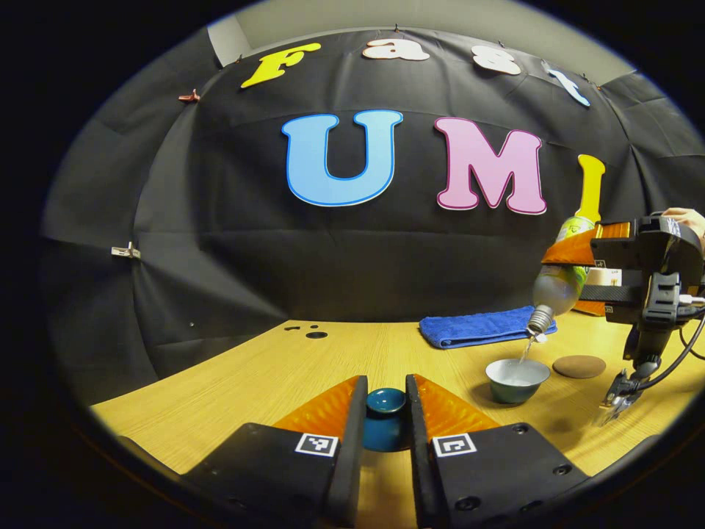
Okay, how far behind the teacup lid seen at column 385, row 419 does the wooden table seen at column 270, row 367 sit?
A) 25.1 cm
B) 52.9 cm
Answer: A
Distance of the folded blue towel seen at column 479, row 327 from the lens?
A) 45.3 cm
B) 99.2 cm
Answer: A
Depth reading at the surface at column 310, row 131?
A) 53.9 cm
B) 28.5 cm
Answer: A
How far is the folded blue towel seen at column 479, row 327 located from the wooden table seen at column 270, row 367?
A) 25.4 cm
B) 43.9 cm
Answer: B
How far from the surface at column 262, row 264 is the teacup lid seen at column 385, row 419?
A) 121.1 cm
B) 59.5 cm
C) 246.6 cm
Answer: B
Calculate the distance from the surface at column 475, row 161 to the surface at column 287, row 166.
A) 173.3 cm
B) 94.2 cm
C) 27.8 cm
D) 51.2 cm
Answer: D
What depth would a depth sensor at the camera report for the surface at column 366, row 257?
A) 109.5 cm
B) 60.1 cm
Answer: B
